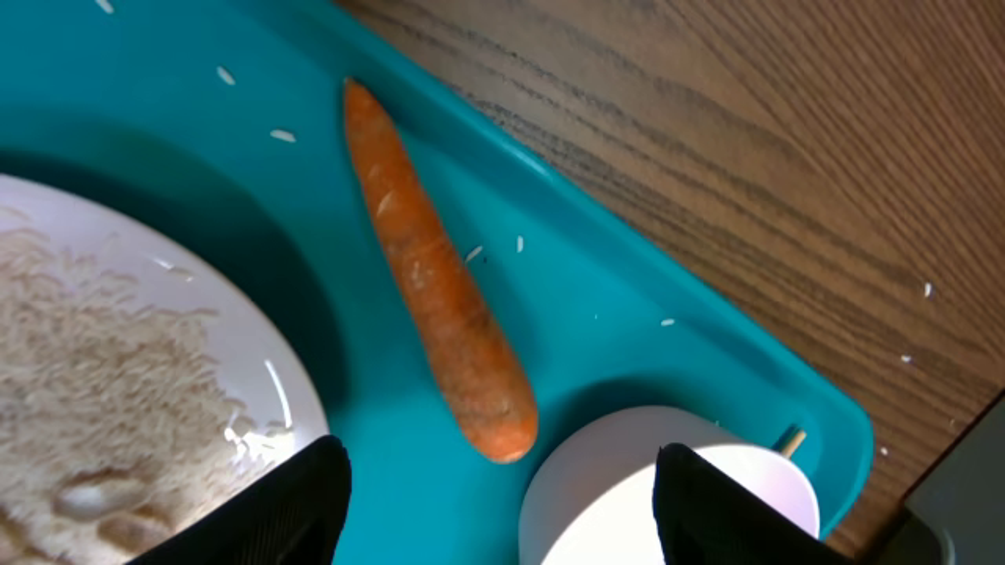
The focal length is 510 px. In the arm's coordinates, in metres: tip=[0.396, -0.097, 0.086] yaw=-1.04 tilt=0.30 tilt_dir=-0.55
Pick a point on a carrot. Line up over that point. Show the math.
Carrot: pixel (479, 375)
Going straight down, the gripper lands at: (443, 329)
Gap right in the image ≈ 0.009 m
Gap up in the image ≈ -0.016 m
Image right, in the arm's axes = (cos(yaw), sin(yaw)) = (cos(-1.04), sin(-1.04)) = (0.506, -0.862)
Image up, in the arm's axes = (-sin(yaw), cos(yaw)) = (0.862, 0.506)
Move = gap right * image right + gap up * image up = 0.009 * (0.506, -0.862) + (-0.016) * (0.862, 0.506) = (-0.009, -0.016) m
Target = tip + move = (0.396, -0.097) + (-0.009, -0.016) = (0.387, -0.113) m
Distance to move = sqrt((-0.009)^2 + (-0.016)^2) = 0.018 m
Lined up already (within 0.02 m)? 0.018 < 0.02, so yes
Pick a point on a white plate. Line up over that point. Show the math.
White plate: pixel (259, 371)
Going straight down, the gripper lands at: (443, 329)
Gap right in the image ≈ -0.057 m
Gap up in the image ≈ -0.016 m
Image right, in the arm's axes = (cos(yaw), sin(yaw)) = (cos(-1.04), sin(-1.04)) = (0.506, -0.862)
Image up, in the arm's axes = (-sin(yaw), cos(yaw)) = (0.862, 0.506)
Move = gap right * image right + gap up * image up = -0.057 * (0.506, -0.862) + (-0.016) * (0.862, 0.506) = (-0.043, 0.041) m
Target = tip + move = (0.396, -0.097) + (-0.043, 0.041) = (0.353, -0.056) m
Distance to move = sqrt((-0.043)^2 + 0.041^2) = 0.059 m
Lined up already (within 0.02 m)? 0.059 >= 0.02, so no
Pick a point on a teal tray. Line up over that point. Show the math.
Teal tray: pixel (131, 131)
Going straight down, the gripper lands at: (443, 329)
Gap right in the image ≈ -0.082 m
Gap up in the image ≈ 0.058 m
Image right, in the arm's axes = (cos(yaw), sin(yaw)) = (cos(-1.04), sin(-1.04)) = (0.506, -0.862)
Image up, in the arm's axes = (-sin(yaw), cos(yaw)) = (0.862, 0.506)
Move = gap right * image right + gap up * image up = -0.082 * (0.506, -0.862) + 0.058 * (0.862, 0.506) = (0.009, 0.100) m
Target = tip + move = (0.396, -0.097) + (0.009, 0.100) = (0.405, 0.003) m
Distance to move = sqrt(0.009^2 + 0.100^2) = 0.100 m
Lined up already (within 0.02 m)? 0.100 >= 0.02, so no
